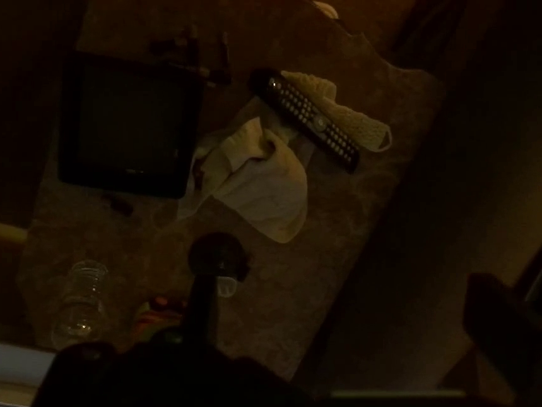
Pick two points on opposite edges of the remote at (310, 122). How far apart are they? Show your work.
Actual size ≈ 20.9 cm
Edge pixels: (253, 71), (357, 164)
Size in the image = √((357 - 253)² + (164 - 71)²) = 140 px
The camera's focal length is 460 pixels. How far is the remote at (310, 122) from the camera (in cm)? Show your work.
Depth = focal length · actual size / size in the image = 460 · 20.9 / 140 = 68.7 cm
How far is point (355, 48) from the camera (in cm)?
67.1
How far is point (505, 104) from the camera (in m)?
0.654
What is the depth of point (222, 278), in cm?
77.0
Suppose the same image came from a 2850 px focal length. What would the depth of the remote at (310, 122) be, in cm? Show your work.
Depth = focal length · actual size / size in the image = 2850 · 20.9 / 140 = 425.5 cm
